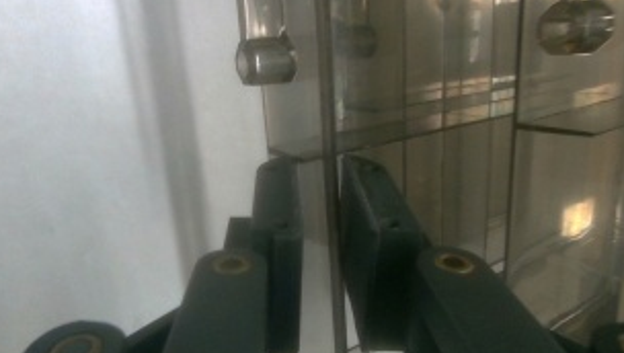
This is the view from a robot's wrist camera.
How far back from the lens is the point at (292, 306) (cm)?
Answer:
7.7cm.
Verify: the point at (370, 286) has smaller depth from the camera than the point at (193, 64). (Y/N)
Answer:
Y.
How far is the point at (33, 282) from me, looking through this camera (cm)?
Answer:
12.4cm.
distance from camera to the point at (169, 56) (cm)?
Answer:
13.2cm.
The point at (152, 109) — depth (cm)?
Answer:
13.3cm.
